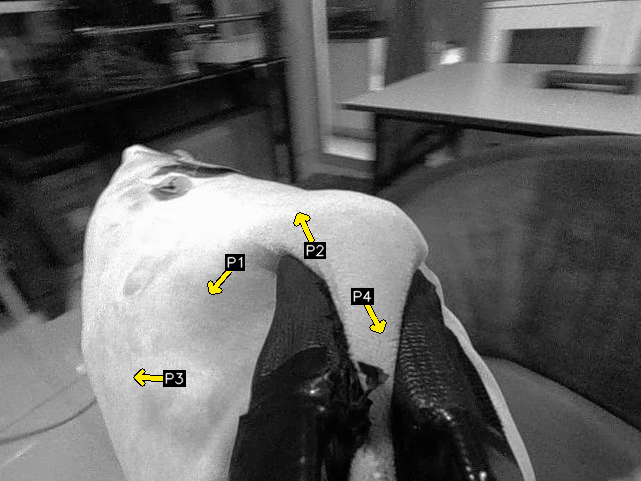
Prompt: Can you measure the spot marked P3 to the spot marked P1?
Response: 45 mm

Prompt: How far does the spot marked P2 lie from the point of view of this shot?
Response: 88 mm

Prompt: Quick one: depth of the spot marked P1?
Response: 109 mm

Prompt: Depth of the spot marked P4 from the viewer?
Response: 64 mm

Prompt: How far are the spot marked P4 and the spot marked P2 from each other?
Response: 34 mm

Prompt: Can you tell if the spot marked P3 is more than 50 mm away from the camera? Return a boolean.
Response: true

